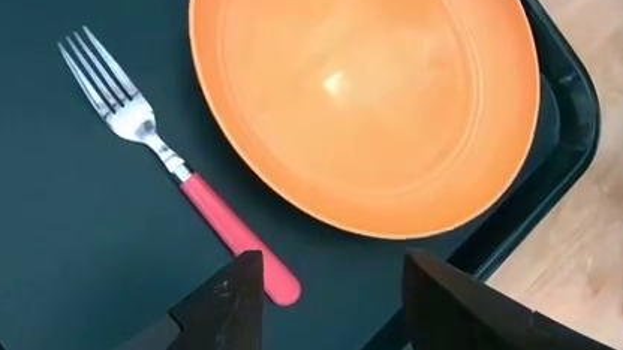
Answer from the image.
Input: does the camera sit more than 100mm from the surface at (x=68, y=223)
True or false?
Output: True.
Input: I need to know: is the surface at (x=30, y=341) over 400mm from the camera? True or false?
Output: False.
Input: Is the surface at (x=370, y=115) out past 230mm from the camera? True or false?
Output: True.
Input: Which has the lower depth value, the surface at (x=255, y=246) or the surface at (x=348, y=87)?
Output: surface at (x=255, y=246)
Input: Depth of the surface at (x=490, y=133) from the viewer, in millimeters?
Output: 344
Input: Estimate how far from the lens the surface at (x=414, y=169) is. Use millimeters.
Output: 328
